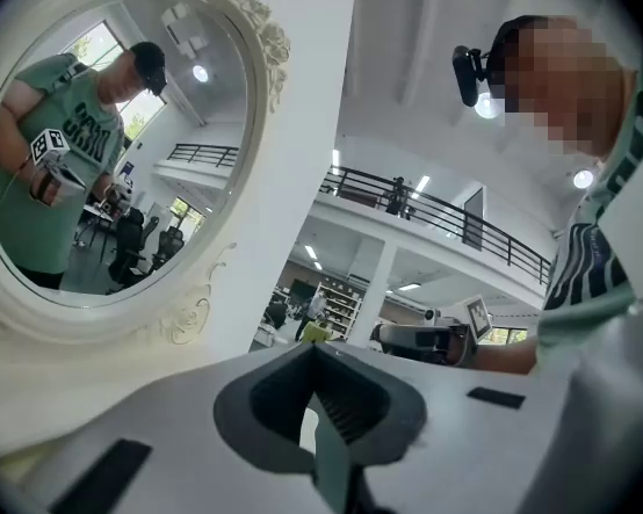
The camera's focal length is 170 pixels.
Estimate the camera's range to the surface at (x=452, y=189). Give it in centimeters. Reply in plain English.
About 395 cm from the camera.
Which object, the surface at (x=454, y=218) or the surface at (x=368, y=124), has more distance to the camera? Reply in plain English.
The surface at (x=368, y=124), I'd say.
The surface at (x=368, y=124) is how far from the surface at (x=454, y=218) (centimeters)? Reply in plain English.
About 292 cm apart.
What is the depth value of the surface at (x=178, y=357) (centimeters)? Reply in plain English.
About 32 cm.
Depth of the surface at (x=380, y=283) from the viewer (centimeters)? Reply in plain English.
Roughly 266 cm from the viewpoint.
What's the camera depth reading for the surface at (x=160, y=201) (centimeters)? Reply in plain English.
Roughly 333 cm.
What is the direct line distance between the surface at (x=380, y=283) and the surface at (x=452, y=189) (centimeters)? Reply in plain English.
Straight line: 362 cm.
